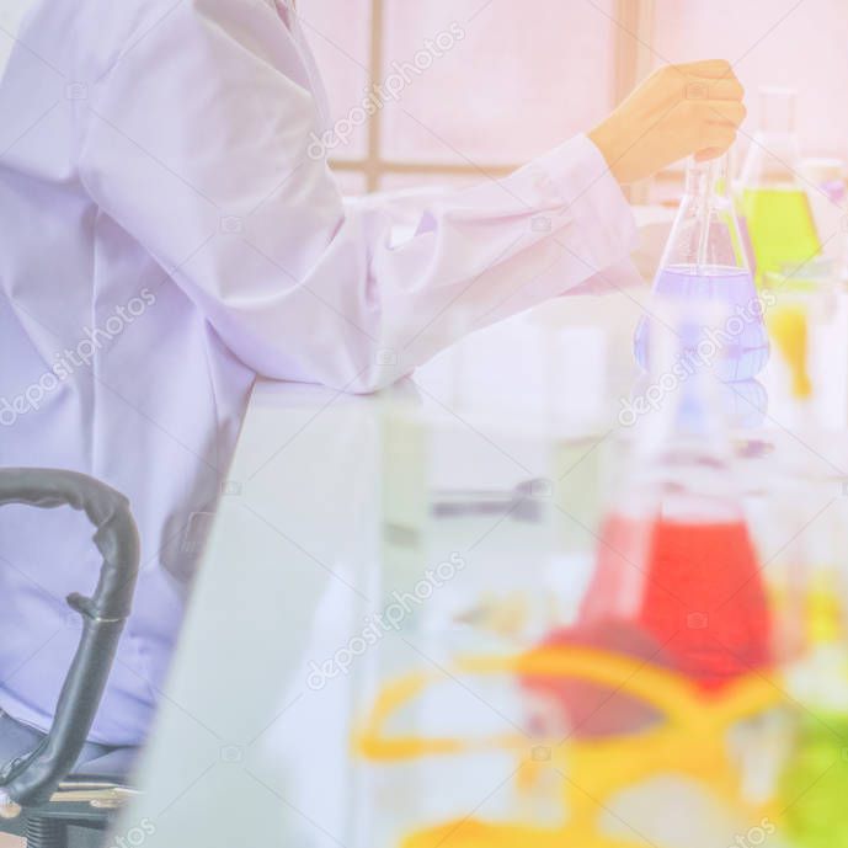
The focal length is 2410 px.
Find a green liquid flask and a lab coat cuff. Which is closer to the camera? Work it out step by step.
Green liquid flask: pixel (777, 195), depth ≈ 224.5 cm
Lab coat cuff: pixel (592, 201), depth ≈ 176.9 cm
Compare the depths: 176.9 < 224.5
Closer: lab coat cuff
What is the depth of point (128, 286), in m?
1.71
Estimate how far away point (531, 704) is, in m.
1.22
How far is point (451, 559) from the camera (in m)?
1.40
